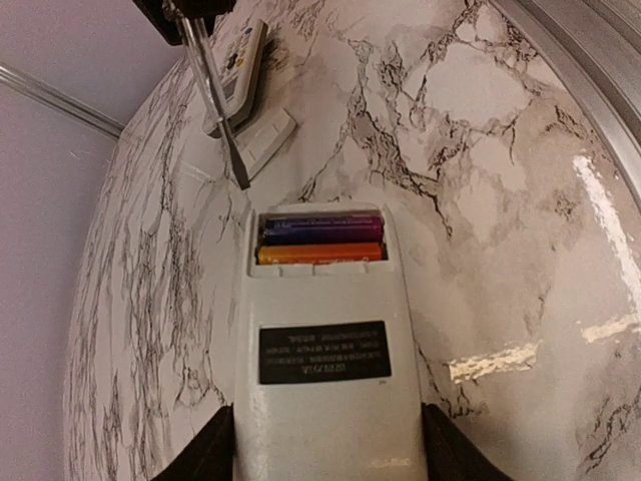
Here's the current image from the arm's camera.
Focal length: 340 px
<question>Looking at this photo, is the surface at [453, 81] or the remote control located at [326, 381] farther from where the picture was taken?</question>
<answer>The surface at [453, 81] is the more distant one.</answer>
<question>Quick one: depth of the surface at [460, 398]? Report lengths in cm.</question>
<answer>9.4 centimetres, roughly.</answer>
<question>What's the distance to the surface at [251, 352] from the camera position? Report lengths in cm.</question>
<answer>That's 9.3 centimetres.</answer>
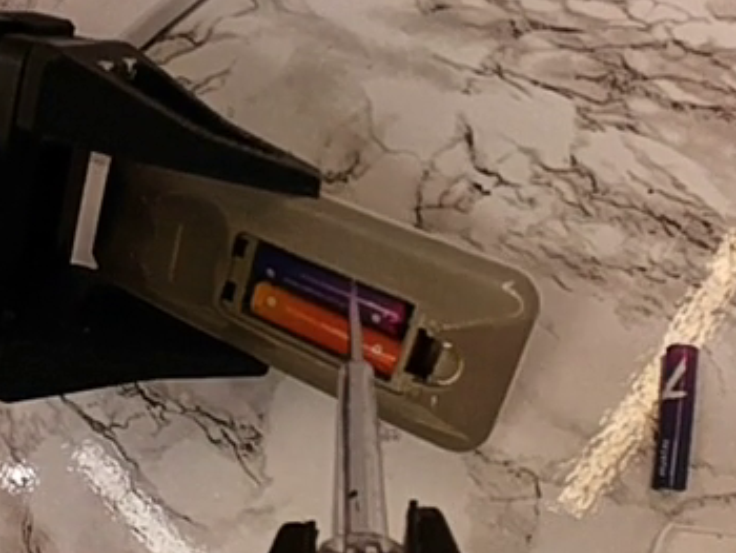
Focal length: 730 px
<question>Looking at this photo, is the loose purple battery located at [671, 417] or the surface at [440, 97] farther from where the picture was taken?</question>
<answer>The surface at [440, 97] is the more distant one.</answer>
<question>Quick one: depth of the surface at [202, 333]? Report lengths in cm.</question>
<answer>20.1 centimetres, roughly.</answer>
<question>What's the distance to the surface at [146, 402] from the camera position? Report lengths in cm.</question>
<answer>That's 24.6 centimetres.</answer>
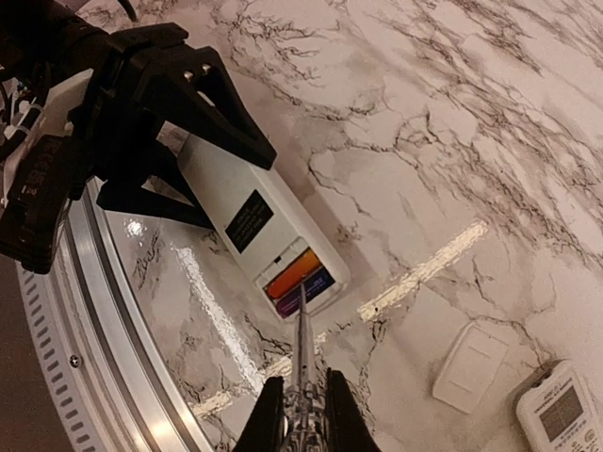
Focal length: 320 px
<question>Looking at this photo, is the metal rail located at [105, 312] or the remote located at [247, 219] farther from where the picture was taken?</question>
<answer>The metal rail is the more distant one.</answer>
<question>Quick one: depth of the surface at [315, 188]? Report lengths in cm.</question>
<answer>21.2 centimetres, roughly.</answer>
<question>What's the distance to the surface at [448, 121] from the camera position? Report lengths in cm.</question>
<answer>That's 21.2 centimetres.</answer>
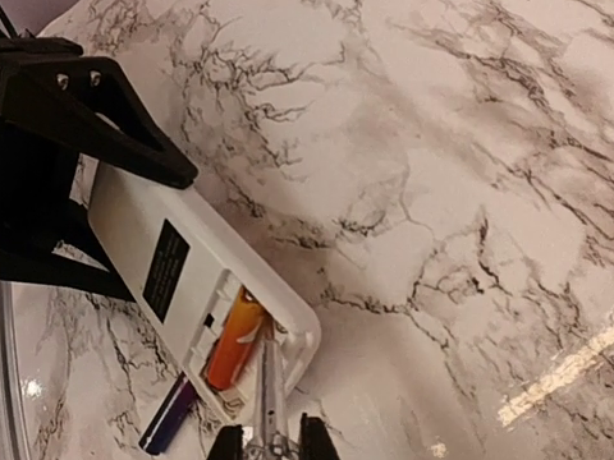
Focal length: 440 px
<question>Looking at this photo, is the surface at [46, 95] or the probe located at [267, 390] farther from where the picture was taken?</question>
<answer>The surface at [46, 95] is the more distant one.</answer>
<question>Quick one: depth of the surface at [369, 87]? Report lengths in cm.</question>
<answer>20.8 centimetres, roughly.</answer>
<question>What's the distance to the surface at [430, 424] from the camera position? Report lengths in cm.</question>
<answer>That's 13.6 centimetres.</answer>
